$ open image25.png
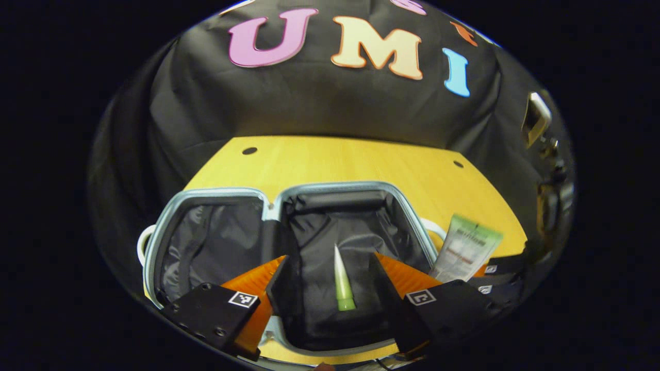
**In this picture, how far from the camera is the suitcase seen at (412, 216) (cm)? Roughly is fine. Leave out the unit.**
26

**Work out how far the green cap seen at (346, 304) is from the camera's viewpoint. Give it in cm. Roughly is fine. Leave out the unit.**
18

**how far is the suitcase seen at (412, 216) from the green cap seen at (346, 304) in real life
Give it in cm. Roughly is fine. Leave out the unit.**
19

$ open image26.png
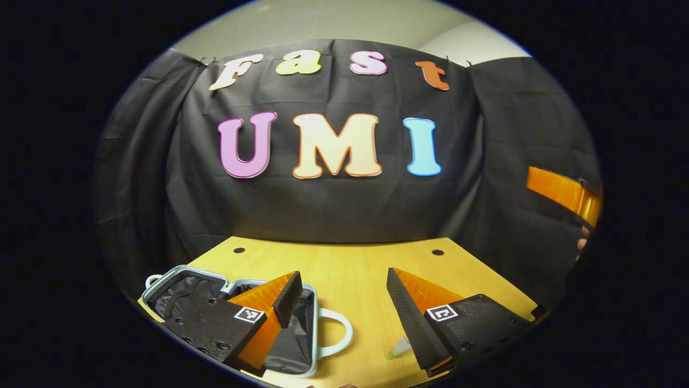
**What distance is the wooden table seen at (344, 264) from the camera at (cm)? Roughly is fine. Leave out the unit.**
56

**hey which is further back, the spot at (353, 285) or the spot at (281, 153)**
spot at (281, 153)

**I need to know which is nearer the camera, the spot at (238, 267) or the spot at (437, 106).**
spot at (238, 267)

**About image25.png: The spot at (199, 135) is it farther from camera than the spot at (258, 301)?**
yes

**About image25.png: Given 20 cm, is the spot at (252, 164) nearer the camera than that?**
no

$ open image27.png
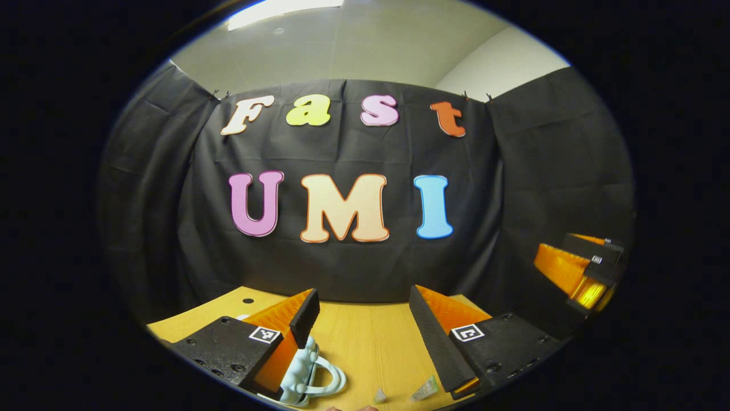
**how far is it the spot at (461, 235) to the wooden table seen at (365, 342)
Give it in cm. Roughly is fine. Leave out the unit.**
62

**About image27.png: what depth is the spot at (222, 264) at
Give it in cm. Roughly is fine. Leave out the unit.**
69

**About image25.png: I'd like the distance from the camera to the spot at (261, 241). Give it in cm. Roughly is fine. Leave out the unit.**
21

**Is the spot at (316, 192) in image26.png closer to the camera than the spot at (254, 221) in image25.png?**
no

